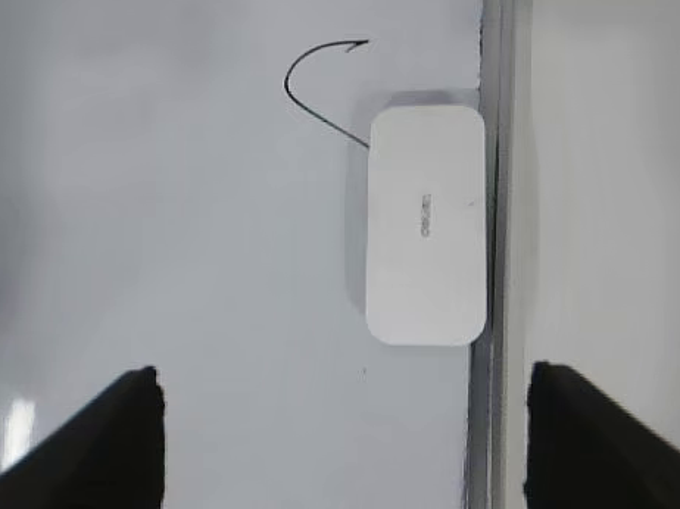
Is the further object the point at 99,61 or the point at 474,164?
the point at 99,61

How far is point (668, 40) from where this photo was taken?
0.411 m

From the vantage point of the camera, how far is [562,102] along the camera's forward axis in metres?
0.414

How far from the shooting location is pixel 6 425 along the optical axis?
422 mm

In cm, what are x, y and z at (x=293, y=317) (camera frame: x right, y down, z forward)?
(-2.6, 3.5, 40.9)

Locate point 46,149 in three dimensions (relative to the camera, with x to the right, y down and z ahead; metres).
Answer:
(-0.183, -0.066, 0.456)

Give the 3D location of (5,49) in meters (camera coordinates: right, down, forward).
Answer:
(-0.217, -0.133, 0.475)

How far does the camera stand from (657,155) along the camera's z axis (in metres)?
0.400

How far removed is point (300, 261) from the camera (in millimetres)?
415

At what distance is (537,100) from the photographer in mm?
416

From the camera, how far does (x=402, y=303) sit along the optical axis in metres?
0.395

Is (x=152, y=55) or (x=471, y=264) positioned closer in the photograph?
(x=471, y=264)

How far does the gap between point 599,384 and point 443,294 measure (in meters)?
0.094

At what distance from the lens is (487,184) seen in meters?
0.409

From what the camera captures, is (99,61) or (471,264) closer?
(471,264)

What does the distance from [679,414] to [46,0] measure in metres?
0.454

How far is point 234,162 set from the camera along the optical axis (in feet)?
1.425

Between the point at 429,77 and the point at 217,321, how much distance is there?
189mm

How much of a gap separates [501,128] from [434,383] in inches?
5.92

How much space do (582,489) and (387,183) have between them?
0.317 metres
